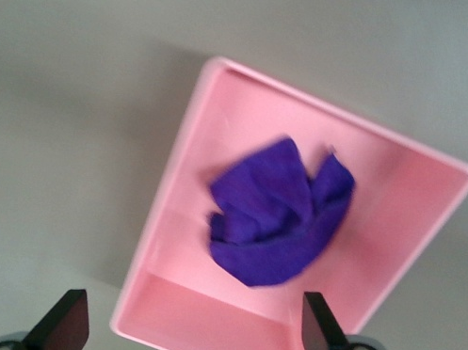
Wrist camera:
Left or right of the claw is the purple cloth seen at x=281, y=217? right
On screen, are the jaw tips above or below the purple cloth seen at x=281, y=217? below
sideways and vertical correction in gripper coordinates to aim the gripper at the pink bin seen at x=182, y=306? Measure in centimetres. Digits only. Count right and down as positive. [-4.0, 15.7]
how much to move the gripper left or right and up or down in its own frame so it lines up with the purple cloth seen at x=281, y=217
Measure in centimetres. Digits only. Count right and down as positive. [7.9, 2.8]
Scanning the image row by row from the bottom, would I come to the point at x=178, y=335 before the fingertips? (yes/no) yes
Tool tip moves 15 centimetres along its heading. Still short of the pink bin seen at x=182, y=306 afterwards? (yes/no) yes
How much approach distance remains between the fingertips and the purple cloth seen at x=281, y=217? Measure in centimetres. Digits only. 25.4
